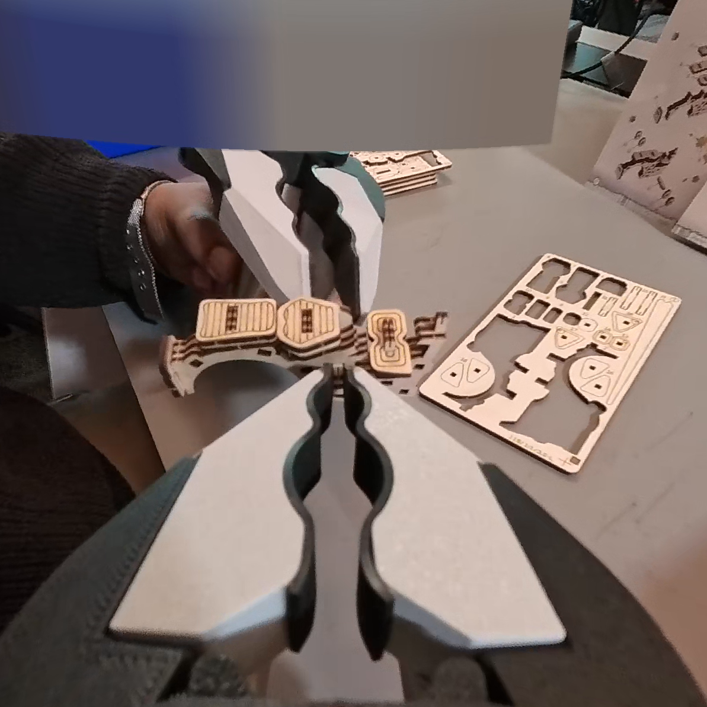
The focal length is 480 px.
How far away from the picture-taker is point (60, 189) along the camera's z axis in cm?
29.1

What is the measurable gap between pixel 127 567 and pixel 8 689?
2.0 centimetres

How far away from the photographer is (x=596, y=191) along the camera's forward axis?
42.5cm

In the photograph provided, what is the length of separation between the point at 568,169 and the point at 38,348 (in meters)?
1.420

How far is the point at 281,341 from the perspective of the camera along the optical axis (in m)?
0.147

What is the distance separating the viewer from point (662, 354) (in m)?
0.286

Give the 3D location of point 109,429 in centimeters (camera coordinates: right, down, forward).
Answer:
(-15.0, 4.9, 28.5)

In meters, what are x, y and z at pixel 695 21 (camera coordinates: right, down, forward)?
(0.229, -0.219, 0.359)

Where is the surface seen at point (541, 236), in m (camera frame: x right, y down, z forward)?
(0.142, -0.085, 0.381)

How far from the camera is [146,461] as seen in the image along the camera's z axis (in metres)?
0.257

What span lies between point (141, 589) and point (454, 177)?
1.480ft

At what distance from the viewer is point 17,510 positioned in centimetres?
20.8

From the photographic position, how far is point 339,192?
0.712ft

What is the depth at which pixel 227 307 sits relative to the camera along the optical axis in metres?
0.151

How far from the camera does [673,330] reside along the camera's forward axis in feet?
0.987
